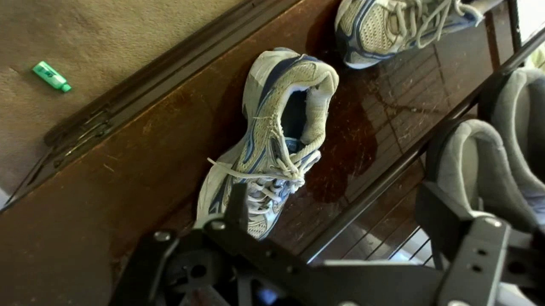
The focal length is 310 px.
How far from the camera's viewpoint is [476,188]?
1.204ft

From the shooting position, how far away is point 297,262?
0.09m

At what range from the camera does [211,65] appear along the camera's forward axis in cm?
36.5

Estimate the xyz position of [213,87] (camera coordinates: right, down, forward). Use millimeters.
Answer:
(-72, -81, 372)

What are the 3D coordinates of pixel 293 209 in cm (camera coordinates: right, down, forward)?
(2.9, 8.2, 47.3)

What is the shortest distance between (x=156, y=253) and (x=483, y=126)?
13.51 inches

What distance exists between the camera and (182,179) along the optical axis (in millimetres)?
382

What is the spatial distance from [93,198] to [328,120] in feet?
1.04

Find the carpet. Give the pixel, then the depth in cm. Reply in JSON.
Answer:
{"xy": [140, 30], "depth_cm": 99.7}

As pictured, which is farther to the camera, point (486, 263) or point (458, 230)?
point (458, 230)

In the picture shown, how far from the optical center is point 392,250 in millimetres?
584

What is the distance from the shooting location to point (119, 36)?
976mm

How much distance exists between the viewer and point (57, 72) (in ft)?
3.04

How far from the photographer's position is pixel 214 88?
1.224 feet

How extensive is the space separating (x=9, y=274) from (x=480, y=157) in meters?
0.52

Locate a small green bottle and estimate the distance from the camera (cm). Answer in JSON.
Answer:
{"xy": [51, 76], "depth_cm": 91.1}

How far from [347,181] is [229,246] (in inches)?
16.78

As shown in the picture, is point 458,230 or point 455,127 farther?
point 455,127
